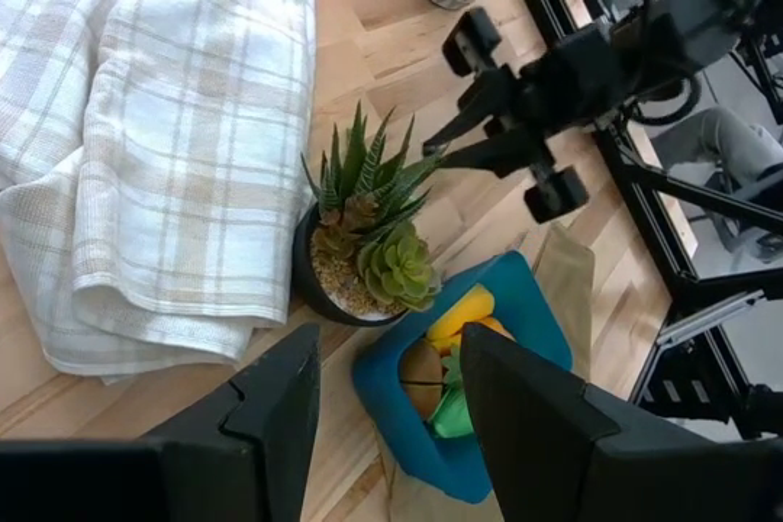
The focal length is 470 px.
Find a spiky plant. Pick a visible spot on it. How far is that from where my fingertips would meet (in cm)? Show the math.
Where the fingertips would meet: pixel (400, 347), depth ~ 11.0 cm
Spiky plant: pixel (364, 187), depth ~ 30.1 cm
Forward = object depth - fingertip depth = 30.1 - 11.0 = 19.1 cm
Right of the fingertips ~ -0.5 cm
Down from the fingertips ~ -6.9 cm
Total distance = sqrt(forward**2 + right**2 + down**2) = sqrt(19.1**2 + (-0.5)**2 + (-6.9)**2) = 20.3 cm
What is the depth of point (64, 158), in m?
0.255
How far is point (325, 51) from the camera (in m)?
0.424
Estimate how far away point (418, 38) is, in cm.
50.4
